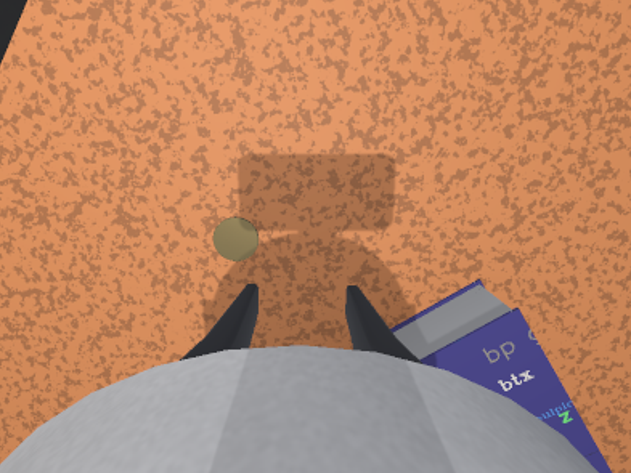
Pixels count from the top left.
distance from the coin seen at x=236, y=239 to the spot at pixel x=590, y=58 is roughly 17 centimeters
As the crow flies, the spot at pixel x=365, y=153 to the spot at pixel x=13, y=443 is 25 centimeters.
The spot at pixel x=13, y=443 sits 17 centimeters from the camera.
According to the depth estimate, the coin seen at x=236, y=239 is 14 centimeters from the camera.
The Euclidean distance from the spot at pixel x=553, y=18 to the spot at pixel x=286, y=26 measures 11 centimeters.
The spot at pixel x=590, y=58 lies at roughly 12 centimeters from the camera.
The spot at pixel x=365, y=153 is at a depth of 13 centimeters.
